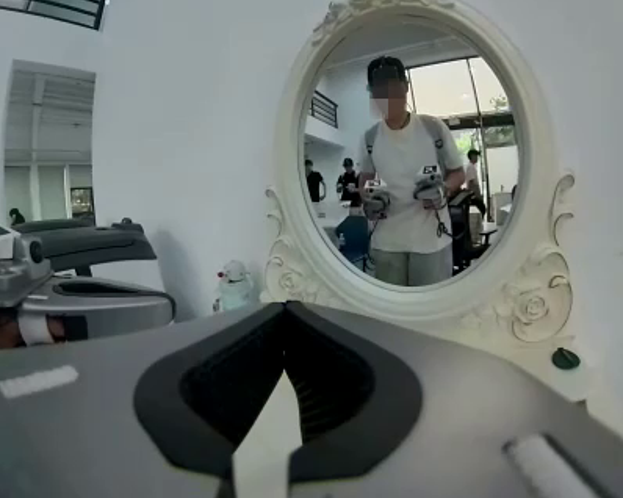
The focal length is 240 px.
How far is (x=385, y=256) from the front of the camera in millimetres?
509

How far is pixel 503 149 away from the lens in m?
0.346

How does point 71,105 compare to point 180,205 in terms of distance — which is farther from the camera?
point 71,105

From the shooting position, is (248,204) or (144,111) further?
(144,111)

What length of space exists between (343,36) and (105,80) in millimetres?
1850

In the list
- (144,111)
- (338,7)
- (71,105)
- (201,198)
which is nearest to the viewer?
(338,7)

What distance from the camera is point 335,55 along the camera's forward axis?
41.7 cm

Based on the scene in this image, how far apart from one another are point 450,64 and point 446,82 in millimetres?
36

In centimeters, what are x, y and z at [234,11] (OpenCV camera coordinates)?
(-22.3, -70.1, 45.9)

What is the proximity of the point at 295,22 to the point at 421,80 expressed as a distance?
1.105 feet

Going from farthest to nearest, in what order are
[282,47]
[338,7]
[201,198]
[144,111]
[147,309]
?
[144,111], [201,198], [282,47], [338,7], [147,309]

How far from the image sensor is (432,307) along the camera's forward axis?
445 millimetres

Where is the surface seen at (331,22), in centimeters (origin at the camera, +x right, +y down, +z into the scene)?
(5.5, -46.7, 35.5)

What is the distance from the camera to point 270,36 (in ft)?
1.445

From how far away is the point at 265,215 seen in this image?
0.595 m

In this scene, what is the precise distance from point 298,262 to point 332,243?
0.096m

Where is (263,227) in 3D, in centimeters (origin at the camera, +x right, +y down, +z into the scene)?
(-12.4, -5.3, 60.8)

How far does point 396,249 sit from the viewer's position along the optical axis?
0.496 meters

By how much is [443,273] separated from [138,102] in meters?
1.374

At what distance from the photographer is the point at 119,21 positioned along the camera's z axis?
2.787 ft

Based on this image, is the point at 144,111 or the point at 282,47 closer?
the point at 282,47

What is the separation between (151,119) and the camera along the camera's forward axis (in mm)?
785

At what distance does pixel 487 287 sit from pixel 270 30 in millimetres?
754
